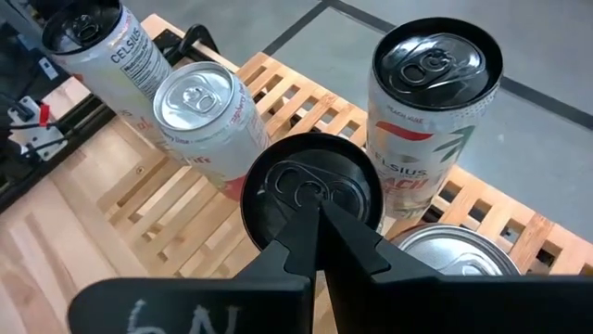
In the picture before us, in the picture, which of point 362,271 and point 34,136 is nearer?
point 362,271

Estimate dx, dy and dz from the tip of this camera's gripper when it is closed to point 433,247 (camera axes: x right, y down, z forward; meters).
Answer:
(0.051, 0.018, 0.022)

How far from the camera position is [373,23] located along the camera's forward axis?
1723mm

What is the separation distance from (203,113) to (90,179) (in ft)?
1.548

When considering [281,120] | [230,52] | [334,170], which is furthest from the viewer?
[230,52]

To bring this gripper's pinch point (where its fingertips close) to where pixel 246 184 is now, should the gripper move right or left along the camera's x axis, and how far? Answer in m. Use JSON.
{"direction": "left", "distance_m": 0.030}

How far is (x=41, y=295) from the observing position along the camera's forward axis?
1.491 ft

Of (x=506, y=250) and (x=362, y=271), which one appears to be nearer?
(x=362, y=271)

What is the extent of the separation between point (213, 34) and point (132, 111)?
74.84 inches

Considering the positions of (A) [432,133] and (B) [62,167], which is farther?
(B) [62,167]

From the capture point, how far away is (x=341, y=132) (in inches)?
12.27

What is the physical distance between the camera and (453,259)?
0.418 ft

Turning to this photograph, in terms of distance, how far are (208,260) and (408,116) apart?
0.214m

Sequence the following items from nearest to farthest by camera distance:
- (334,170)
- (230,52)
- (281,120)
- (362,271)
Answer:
(362,271)
(334,170)
(281,120)
(230,52)

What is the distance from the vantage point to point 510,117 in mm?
1344

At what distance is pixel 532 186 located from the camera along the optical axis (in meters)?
1.199

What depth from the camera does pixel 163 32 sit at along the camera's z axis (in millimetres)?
650

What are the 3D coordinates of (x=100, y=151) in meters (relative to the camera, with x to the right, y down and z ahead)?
(-0.363, -0.023, 0.560)

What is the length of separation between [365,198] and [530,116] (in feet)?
5.271

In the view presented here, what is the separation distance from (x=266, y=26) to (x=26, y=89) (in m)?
1.368

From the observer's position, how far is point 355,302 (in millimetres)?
67

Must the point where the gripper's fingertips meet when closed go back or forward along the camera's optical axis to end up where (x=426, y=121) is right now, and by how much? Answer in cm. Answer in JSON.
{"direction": "forward", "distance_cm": 1.9}

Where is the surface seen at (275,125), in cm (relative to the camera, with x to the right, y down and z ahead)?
(-1.9, -4.0, 31.6)

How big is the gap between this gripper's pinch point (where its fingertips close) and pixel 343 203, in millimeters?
12

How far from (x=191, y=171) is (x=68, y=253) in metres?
0.337

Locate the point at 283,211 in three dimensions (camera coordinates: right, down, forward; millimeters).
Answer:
(-4, 18, 119)

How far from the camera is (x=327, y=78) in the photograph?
63.16 inches
